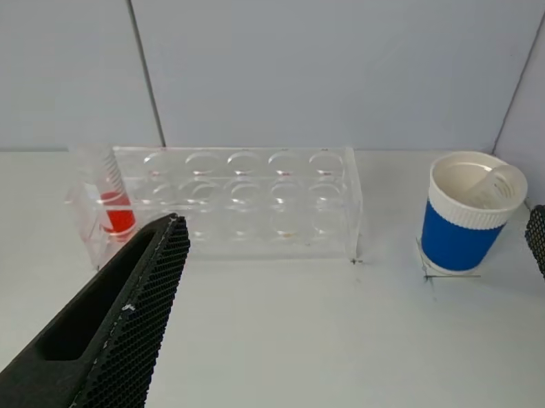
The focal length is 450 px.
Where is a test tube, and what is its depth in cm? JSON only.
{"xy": [100, 172], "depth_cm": 33.8}
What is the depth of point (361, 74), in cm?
47.5
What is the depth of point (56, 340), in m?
0.082
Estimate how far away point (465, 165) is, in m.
0.390
